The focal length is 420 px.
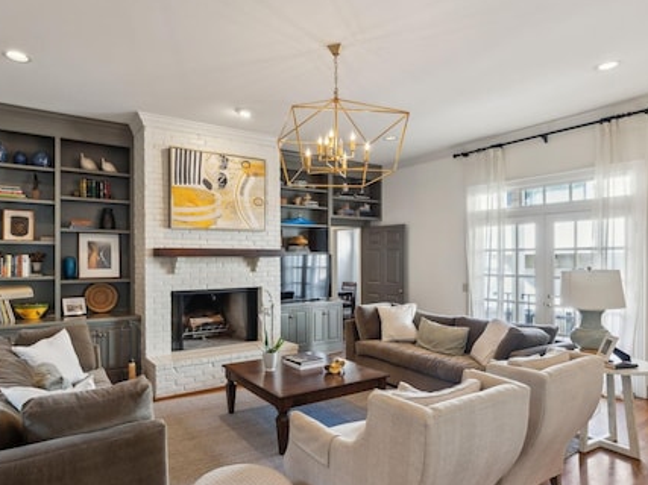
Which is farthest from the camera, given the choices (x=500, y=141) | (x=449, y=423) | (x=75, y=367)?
(x=500, y=141)

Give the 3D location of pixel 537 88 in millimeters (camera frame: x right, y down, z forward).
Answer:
(1920, -1384, 4092)

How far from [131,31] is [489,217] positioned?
446cm

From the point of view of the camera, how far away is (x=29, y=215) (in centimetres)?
425

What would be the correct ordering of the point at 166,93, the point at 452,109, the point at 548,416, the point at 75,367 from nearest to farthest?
the point at 548,416 < the point at 75,367 < the point at 166,93 < the point at 452,109

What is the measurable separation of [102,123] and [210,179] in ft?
4.33

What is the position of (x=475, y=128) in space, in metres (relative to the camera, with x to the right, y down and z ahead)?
(1.77, -1.34, 5.25)

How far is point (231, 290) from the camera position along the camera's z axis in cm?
506

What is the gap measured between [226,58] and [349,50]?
923mm

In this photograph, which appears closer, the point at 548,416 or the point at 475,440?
the point at 475,440

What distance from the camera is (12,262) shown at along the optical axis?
161 inches

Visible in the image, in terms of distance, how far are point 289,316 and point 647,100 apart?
14.7 ft

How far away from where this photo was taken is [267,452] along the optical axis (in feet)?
9.63

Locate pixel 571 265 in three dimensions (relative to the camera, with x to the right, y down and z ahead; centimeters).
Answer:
(269, 27, 487)

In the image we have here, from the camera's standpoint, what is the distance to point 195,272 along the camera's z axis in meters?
4.77

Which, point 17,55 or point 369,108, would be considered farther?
point 369,108

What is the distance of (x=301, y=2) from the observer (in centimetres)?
257

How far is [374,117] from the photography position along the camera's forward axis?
4.70 metres

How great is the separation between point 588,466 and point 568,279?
130cm

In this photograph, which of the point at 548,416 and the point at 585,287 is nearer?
the point at 548,416

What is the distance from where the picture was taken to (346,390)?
3.16 m

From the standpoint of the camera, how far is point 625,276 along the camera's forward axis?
438cm

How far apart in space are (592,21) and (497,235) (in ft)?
9.47
